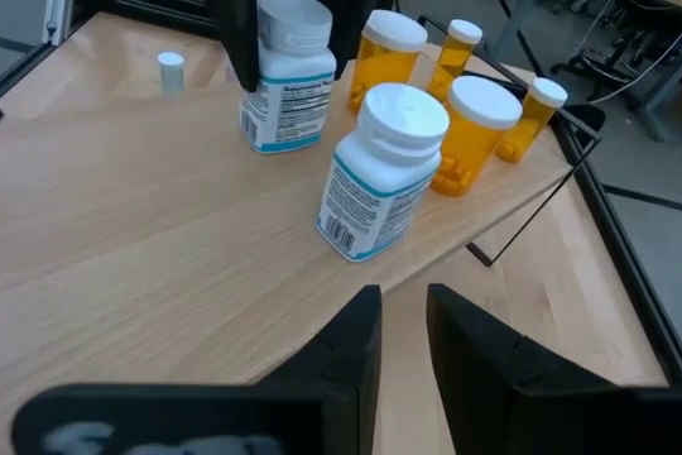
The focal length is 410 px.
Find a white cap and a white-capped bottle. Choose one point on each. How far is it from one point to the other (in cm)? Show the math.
White cap: pixel (480, 99), depth ≈ 23.6 cm
White-capped bottle: pixel (283, 111), depth ≈ 23.3 cm
Offset across the image ≈ 11.4 cm
Depth offset = 23.6 − 23.3 = 0.3 cm
Total distance = √(offset across the image² + depth offset²) = √(11.4² + 0.3²) = 11.4 cm
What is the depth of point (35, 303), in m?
0.17
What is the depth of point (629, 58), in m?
3.25
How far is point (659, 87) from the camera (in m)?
2.87
